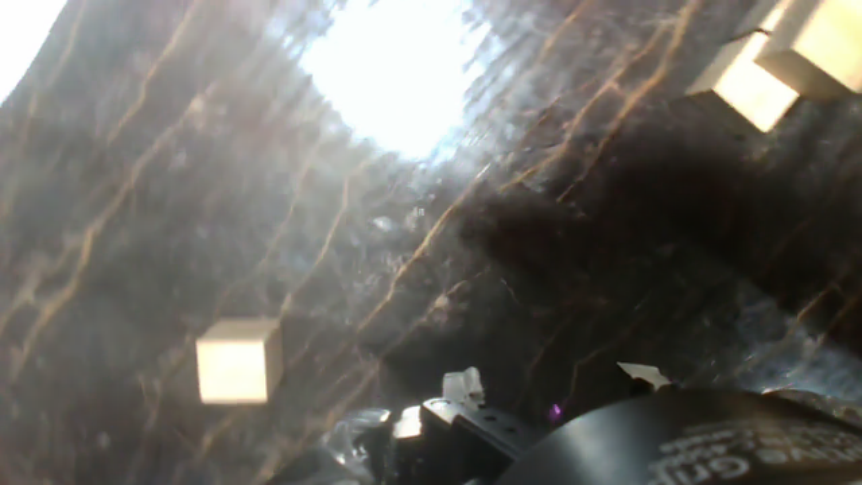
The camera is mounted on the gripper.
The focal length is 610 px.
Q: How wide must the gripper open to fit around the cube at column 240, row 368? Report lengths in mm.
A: 38 millimetres
